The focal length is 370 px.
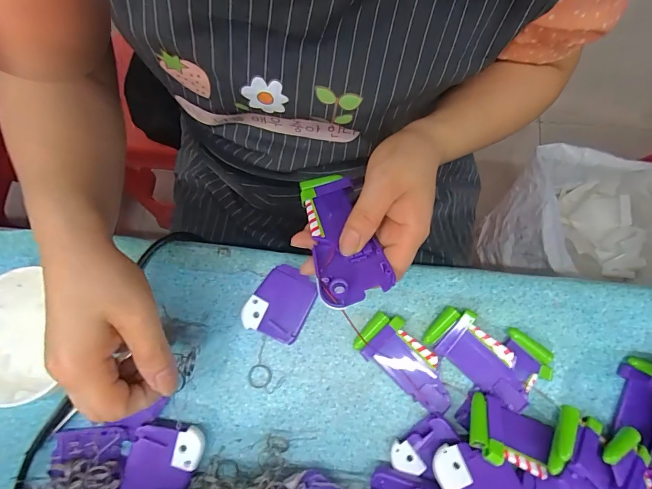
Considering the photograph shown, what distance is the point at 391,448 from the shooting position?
28.8cm

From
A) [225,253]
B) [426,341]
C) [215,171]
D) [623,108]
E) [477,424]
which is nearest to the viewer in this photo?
[477,424]

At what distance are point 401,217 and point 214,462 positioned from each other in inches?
9.59

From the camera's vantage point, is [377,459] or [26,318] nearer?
[377,459]

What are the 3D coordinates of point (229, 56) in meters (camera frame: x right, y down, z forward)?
(-0.066, -0.131, 0.258)

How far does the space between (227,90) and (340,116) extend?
0.09m

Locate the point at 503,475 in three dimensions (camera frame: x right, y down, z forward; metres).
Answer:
(0.123, 0.160, 0.248)

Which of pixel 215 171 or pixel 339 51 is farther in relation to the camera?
pixel 215 171

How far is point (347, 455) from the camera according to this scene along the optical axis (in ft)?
0.95

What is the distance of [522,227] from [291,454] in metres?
0.60

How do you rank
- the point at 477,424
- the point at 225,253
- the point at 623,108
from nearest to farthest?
the point at 477,424 → the point at 225,253 → the point at 623,108

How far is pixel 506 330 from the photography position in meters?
0.30

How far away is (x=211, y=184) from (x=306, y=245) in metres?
0.23

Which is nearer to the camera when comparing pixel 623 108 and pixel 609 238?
pixel 609 238

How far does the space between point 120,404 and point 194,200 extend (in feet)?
0.96

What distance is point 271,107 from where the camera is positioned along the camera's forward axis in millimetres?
291

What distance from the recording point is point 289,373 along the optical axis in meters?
0.31

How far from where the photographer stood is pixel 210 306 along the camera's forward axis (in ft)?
1.07

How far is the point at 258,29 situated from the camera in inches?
9.47

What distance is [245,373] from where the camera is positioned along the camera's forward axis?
0.31 m

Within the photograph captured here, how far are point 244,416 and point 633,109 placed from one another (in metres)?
1.93

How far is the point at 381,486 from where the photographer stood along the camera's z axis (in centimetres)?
26.7

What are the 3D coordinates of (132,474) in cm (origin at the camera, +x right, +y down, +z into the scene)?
(-14.4, 17.3, 28.1)
